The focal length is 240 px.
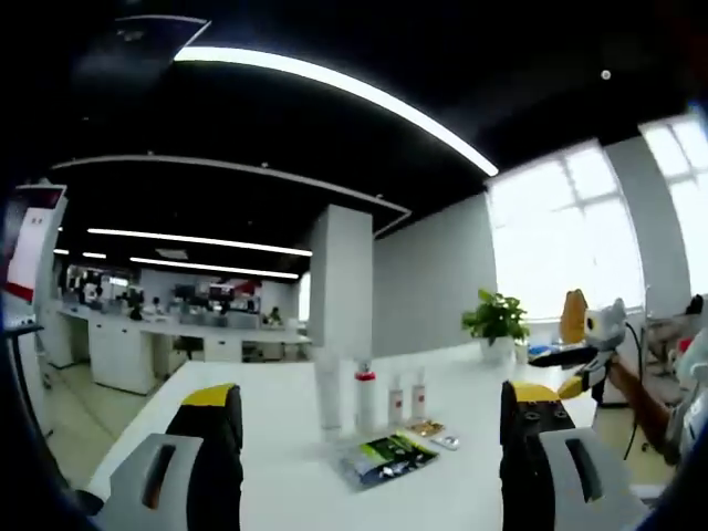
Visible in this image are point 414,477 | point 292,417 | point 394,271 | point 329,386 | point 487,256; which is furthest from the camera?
point 394,271

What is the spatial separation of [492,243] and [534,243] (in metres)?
0.578

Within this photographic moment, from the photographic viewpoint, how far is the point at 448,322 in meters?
3.036

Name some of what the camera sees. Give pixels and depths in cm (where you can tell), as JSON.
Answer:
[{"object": "tall white tube", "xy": [329, 392], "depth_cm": 38.6}, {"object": "white table", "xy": [277, 487]}]

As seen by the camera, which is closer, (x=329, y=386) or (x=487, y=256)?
(x=329, y=386)

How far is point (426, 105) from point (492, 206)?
157.9 cm

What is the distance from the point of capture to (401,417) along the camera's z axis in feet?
1.429

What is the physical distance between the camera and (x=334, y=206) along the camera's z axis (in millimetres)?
3244

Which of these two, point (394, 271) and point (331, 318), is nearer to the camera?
point (331, 318)

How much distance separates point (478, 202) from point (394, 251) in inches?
72.44

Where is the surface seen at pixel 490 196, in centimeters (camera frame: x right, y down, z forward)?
(165.5, -110.3, 268.1)

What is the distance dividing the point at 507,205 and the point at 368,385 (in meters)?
2.914

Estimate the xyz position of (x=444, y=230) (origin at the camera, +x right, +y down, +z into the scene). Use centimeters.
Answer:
(116.0, -72.3, 332.6)

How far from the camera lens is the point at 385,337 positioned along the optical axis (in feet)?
13.521

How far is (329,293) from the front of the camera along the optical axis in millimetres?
2975

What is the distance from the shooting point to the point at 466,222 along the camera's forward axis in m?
2.986

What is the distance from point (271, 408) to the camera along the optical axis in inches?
19.28

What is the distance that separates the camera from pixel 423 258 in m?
3.633
